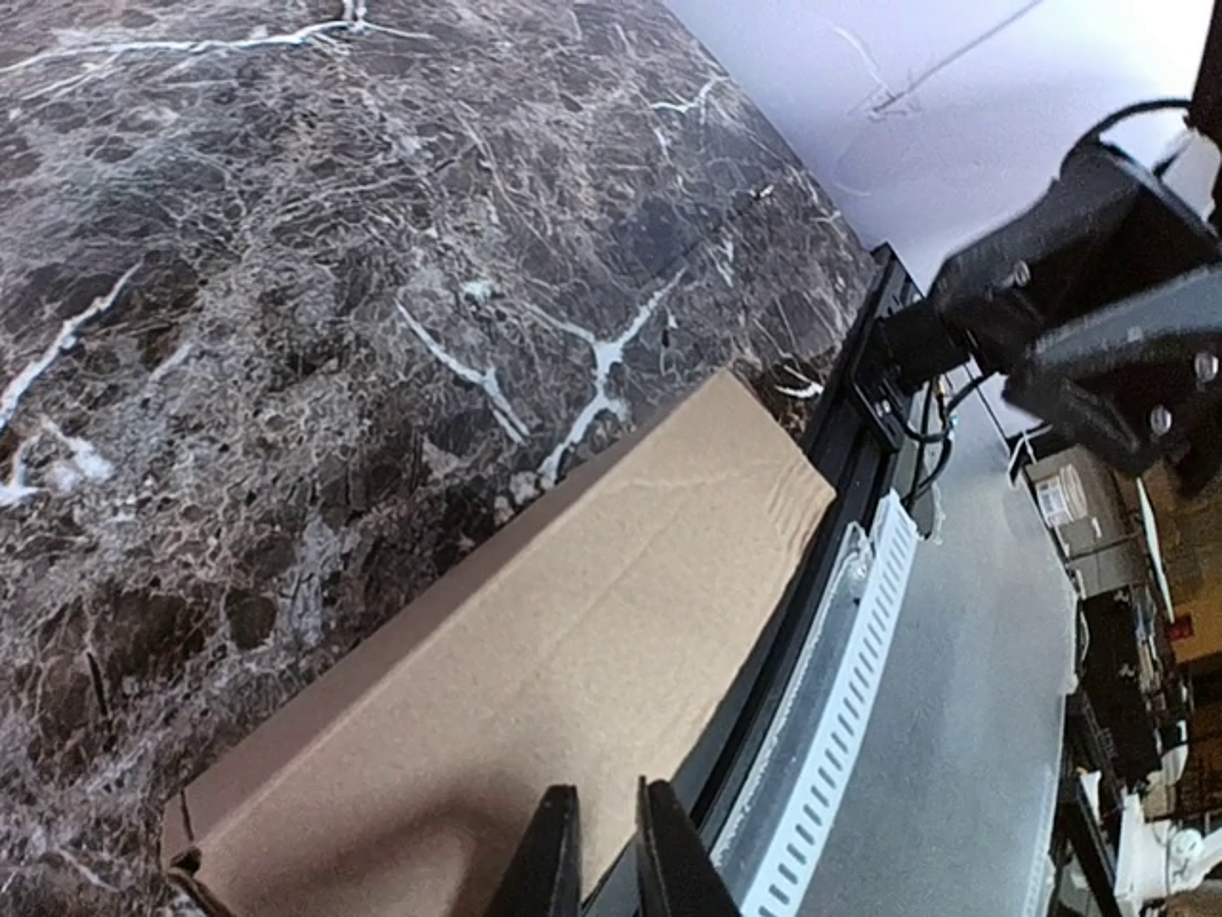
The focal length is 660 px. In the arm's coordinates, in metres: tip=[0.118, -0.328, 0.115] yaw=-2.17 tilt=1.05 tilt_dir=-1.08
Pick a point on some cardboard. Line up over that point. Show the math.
Cardboard: pixel (575, 658)
Going straight down, the gripper lands at: (376, 779)
Offset right in the image ≈ 0.005 m
Offset up in the image ≈ 0.026 m
Image right, in the arm's axes = (cos(yaw), sin(yaw)) = (cos(-2.17), sin(-2.17)) = (-0.564, -0.826)
Image up, in the arm's axes = (-sin(yaw), cos(yaw)) = (0.826, -0.564)
Move = offset right × image right + offset up × image up = 0.005 × (-0.564, -0.826) + 0.026 × (0.826, -0.564) = (0.019, -0.019) m
Target = tip + move = (0.118, -0.328) + (0.019, -0.019) = (0.137, -0.347) m
Length of the move = √(0.019² + (-0.019)²) = 0.027 m
Lined up already (within 0.02 m)? 0.027 ≥ 0.02, so no
